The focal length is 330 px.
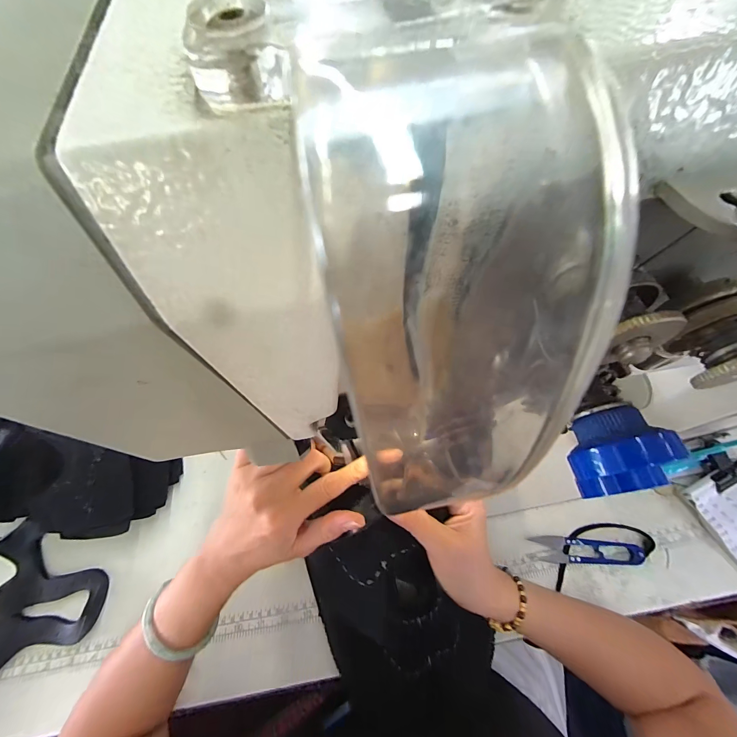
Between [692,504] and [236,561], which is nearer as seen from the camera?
[236,561]

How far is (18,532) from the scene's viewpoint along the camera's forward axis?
0.44 metres

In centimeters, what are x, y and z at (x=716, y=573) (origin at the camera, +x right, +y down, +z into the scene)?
(38.2, 22.5, 36.5)

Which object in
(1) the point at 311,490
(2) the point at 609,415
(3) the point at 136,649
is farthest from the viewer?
(3) the point at 136,649

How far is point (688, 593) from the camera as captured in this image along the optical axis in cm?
35.4

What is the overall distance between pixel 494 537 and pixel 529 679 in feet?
0.82

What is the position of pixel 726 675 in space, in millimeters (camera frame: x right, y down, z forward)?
(506, 433, 470)

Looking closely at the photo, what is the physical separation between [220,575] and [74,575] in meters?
0.30

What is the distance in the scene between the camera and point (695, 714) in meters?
0.25

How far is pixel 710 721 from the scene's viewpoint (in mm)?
248

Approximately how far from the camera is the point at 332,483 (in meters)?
0.24

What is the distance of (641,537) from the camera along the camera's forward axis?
1.258 ft

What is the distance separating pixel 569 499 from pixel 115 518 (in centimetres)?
55.3

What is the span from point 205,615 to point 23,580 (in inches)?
12.86

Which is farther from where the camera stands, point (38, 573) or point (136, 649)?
point (38, 573)

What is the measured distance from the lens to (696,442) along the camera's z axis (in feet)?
1.38

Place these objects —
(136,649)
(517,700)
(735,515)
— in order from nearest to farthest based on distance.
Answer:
(136,649) < (735,515) < (517,700)

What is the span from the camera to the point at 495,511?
400 mm

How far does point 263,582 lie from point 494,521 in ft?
0.93

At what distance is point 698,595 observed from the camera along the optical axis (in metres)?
0.35

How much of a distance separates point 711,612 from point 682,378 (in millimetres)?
380

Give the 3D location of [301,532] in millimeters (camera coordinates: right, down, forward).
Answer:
(-49, 119, 241)

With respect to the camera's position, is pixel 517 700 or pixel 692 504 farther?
pixel 517 700
